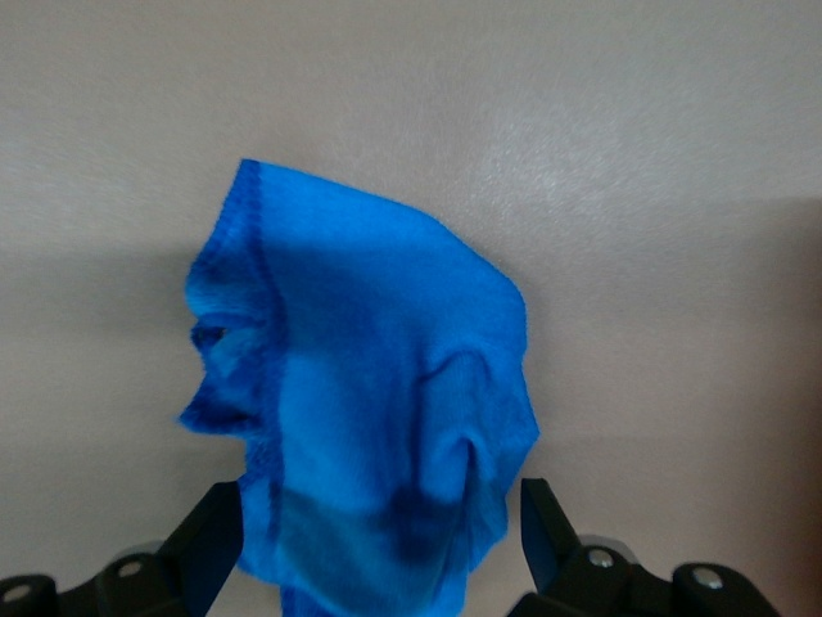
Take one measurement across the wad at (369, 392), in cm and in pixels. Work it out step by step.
Real span ≈ 10.8 cm
Endpoints: (201, 385), (529, 400)
Apparent span = √((529 - 201)² + (400 - 385)²) = 328 px
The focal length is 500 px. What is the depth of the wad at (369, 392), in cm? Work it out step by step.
Distance from the camera = focal length × real span / apparent span = 500 × 10.8 / 328 = 16.5 cm
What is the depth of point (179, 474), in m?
0.187
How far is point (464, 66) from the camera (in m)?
0.164
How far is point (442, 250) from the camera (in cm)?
15.8
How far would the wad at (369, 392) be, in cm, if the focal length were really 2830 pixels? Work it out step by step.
Distance from the camera = focal length × real span / apparent span = 2830 × 10.8 / 328 = 93.2 cm
